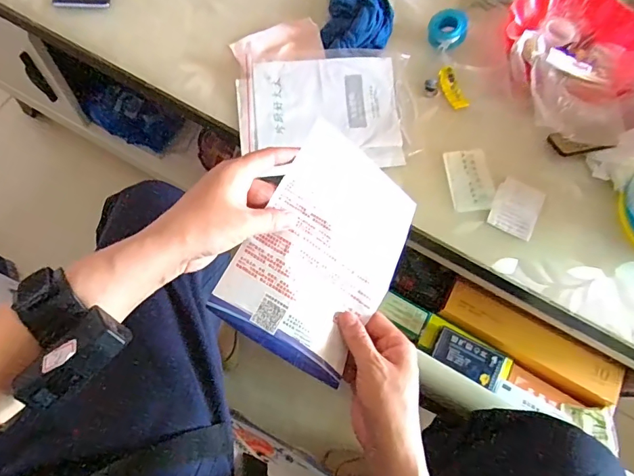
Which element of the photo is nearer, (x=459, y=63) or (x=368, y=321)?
(x=368, y=321)

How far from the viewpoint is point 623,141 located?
1.942 ft

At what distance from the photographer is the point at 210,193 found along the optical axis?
1.071 feet

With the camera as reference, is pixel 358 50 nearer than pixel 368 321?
No

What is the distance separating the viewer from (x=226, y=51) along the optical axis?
0.60 m

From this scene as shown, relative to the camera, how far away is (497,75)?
624mm

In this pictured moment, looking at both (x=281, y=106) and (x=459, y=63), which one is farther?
(x=459, y=63)

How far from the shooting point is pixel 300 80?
57.9cm

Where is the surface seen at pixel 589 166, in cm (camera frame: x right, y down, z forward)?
(35.9, -9.4, 59.6)

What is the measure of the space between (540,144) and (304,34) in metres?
0.35

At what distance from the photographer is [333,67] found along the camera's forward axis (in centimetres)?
58.5

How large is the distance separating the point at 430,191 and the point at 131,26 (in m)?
0.47

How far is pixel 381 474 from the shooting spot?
0.34 metres

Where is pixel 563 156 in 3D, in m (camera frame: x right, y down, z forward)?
(0.325, -0.108, 0.597)

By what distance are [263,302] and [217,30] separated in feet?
1.45

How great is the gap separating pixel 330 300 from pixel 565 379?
0.49 meters

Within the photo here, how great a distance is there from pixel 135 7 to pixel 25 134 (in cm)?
66.3

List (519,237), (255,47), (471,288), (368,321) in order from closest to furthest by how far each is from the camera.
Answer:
(368,321)
(519,237)
(255,47)
(471,288)

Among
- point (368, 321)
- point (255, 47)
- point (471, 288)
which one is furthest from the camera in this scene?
point (471, 288)

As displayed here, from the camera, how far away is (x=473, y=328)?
687 millimetres

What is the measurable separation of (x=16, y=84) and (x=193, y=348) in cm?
89.3

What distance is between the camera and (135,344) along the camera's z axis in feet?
1.31

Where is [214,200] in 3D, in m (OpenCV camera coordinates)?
(-0.078, -0.029, 0.324)
